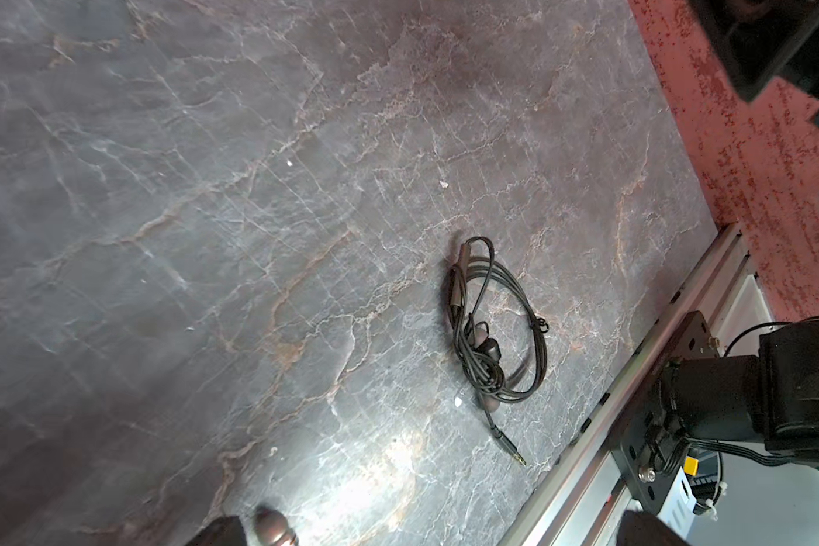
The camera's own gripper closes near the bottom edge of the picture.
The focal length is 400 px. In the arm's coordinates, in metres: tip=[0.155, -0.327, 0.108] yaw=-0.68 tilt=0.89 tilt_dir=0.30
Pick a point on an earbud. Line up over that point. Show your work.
Earbud: pixel (274, 539)
Where the gripper would land: (305, 477)
Error right in the image: about -0.011 m
Error up in the image: about -0.021 m
Image right, in the arm's axes = (cos(yaw), sin(yaw)) = (cos(-0.68), sin(-0.68)) = (0.778, -0.629)
Image up, in the arm's axes = (-sin(yaw), cos(yaw)) = (0.629, 0.778)
Move = error right * image right + error up * image up = -0.011 * (0.778, -0.629) + (-0.021) * (0.629, 0.778) = (-0.022, -0.009) m
Goal = tip + move = (0.155, -0.327) + (-0.022, -0.009) = (0.133, -0.336) m
Length of the move = sqrt((-0.022)^2 + (-0.009)^2) = 0.024 m
Lined up already (within 0.02 m)? 0.024 >= 0.02, so no
